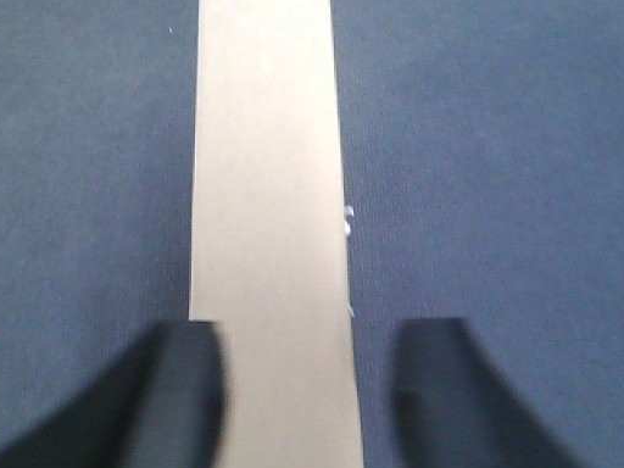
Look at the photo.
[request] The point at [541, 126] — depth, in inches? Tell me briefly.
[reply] From the viewpoint of this photo, the point at [541, 126] is 15.2 inches away.
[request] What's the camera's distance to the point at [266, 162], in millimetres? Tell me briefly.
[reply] The distance between the lens and the point at [266, 162] is 184 millimetres.
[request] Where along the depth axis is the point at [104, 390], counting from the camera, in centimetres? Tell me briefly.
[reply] The point at [104, 390] appears at a camera distance of 8.6 centimetres.
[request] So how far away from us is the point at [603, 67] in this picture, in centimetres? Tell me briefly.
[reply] The point at [603, 67] sits 40.2 centimetres from the camera.
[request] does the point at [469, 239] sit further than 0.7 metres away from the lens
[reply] No.
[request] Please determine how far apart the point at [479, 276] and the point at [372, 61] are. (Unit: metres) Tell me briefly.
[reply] distance from the point at [479, 276] to the point at [372, 61] is roughly 0.158 metres
